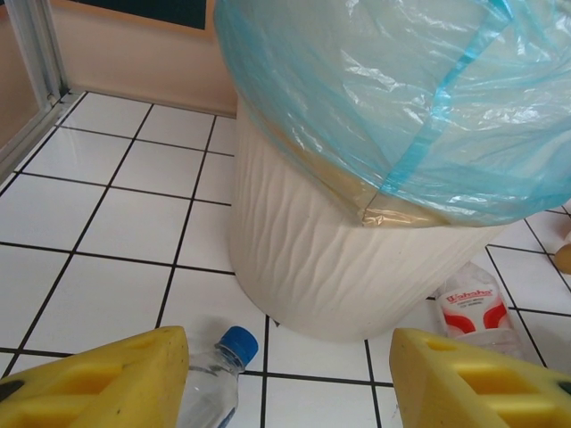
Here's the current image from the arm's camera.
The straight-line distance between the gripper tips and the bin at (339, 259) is 15 cm.
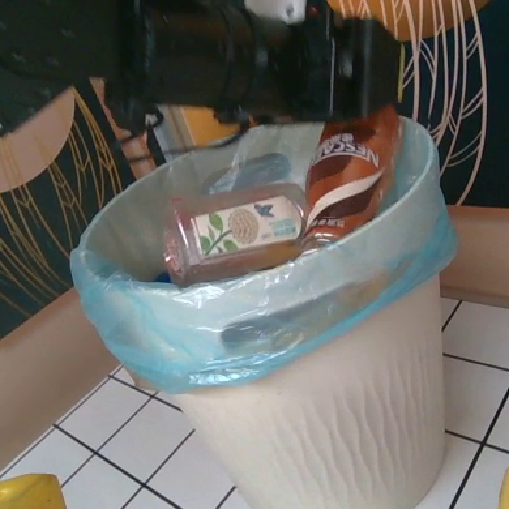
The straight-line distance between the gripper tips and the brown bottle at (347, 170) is 27 cm.
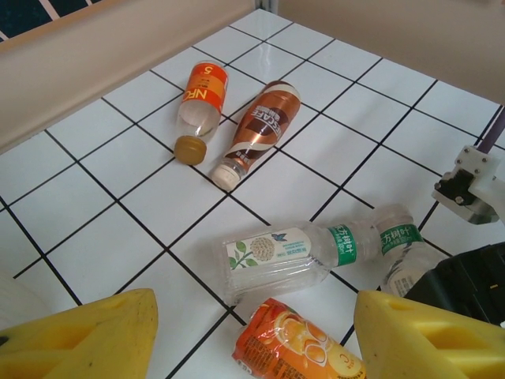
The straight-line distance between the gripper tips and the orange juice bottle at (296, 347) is 17 cm.
